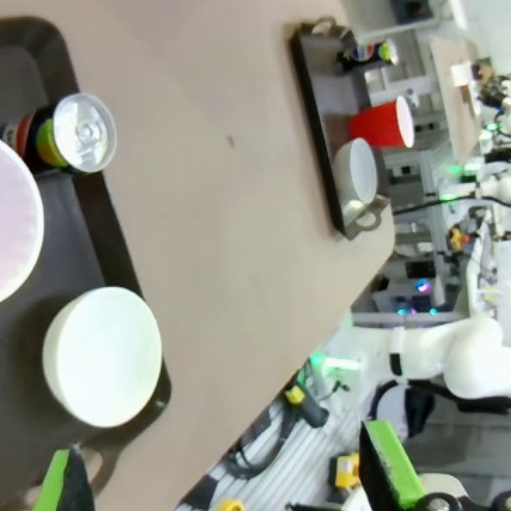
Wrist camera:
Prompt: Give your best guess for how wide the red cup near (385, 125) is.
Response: 8.0 centimeters

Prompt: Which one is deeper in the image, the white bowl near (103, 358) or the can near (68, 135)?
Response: the white bowl

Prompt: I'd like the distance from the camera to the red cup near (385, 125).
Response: 88.7 centimeters

